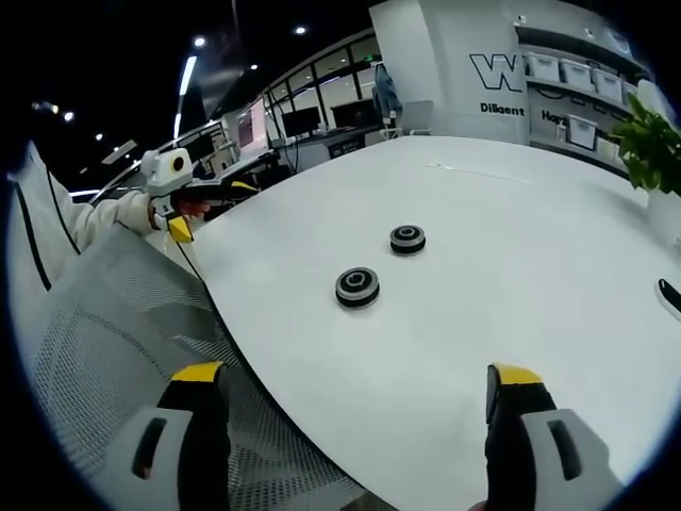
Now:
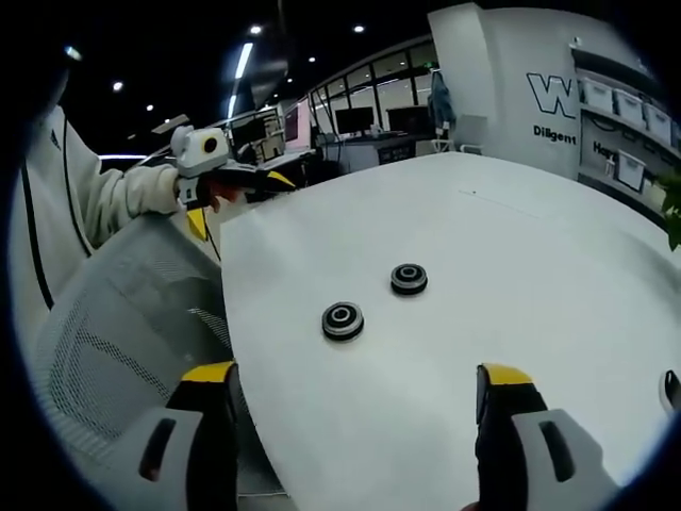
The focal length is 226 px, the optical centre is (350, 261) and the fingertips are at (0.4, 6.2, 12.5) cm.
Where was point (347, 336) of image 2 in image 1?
[365, 300]
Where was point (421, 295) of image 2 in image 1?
[422, 252]
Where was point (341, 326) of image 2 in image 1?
[357, 290]
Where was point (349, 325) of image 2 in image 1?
[365, 288]
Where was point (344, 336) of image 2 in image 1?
[362, 301]
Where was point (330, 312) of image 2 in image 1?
[344, 278]
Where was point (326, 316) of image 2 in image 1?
[339, 283]
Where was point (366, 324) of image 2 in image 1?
[381, 286]
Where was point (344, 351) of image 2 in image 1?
[363, 318]
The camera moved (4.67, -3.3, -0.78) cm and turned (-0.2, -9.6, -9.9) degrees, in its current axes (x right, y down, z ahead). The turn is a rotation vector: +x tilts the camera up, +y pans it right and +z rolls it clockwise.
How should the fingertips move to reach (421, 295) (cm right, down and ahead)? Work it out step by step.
In image 1: (422, 252)
Lens distortion: small
With the camera's turn undone = (422, 252) rotated by (0.2, 9.6, 9.9) degrees = (467, 267)
Disparity in x = 467 - 421 = 46 px
Pixels from centre = 467 - 350 = 117 px
Depth = (focal length · move right - pixels from centre · move ahead) / disparity = (226 · 4.67 - 117 · (-0.78)) / 46 = (1055.42 - (-91.26)) / 46 = 1146.68 / 46 = 24.9 cm
Right of the camera ≈ 8.3 cm
Down from the camera ≈ 3.9 cm
Offset = (right, down, depth) - fingertips = (8.3, 3.9, 24.9) - (0.4, 6.2, 12.5) = (7.9, -2.3, 12.4) cm
Between the fingers? no
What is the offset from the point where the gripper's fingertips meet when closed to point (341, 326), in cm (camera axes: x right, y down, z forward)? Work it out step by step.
In image 1: (357, 290)
Lens distortion: small
With the camera's turn undone = (357, 290) rotated by (0.2, 9.6, 9.9) degrees = (390, 294)
Disparity in x = 390 - 341 = 49 px
Pixels from centre = 390 - 350 = 40 px
Depth = (focal length · move right - pixels from centre · move ahead) / disparity = (226 · 4.67 - 40 · (-0.78)) / 49 = (1055.42 - (-31.2)) / 49 = 1086.62 / 49 = 22.2 cm
Right of the camera ≈ -1.0 cm
Down from the camera ≈ 6.6 cm
Offset = (right, down, depth) - fingertips = (-1.0, 6.6, 22.2) - (0.4, 6.2, 12.5) = (-1.4, 0.4, 9.7) cm
Between the fingers? no
